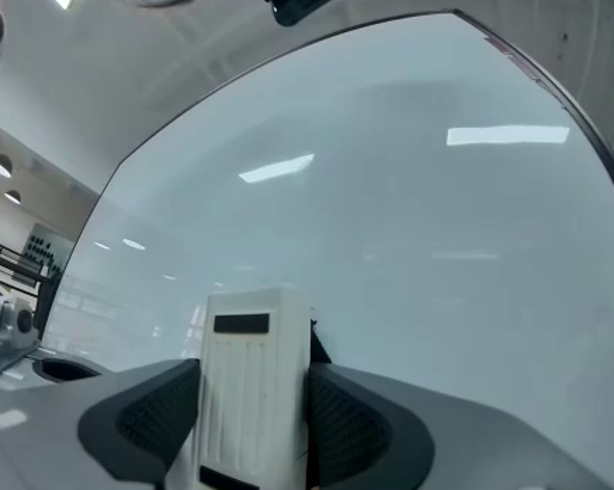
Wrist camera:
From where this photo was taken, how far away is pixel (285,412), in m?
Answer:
About 0.073m.
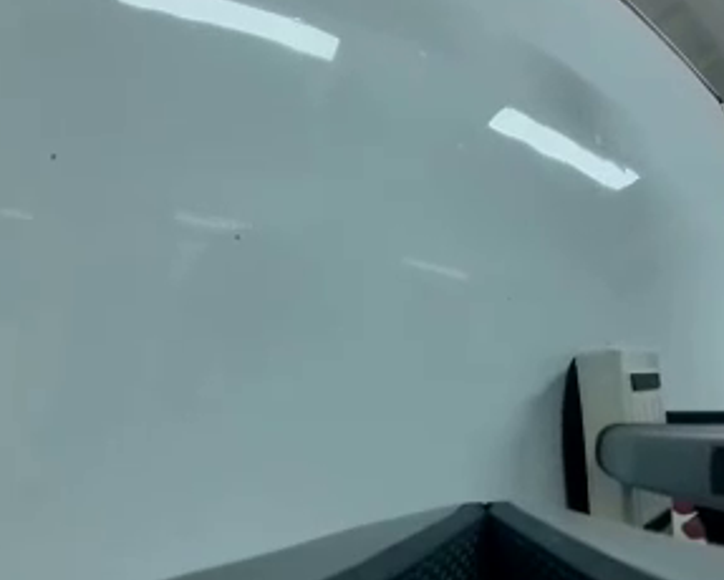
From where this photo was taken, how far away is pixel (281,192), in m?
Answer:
About 0.165m.
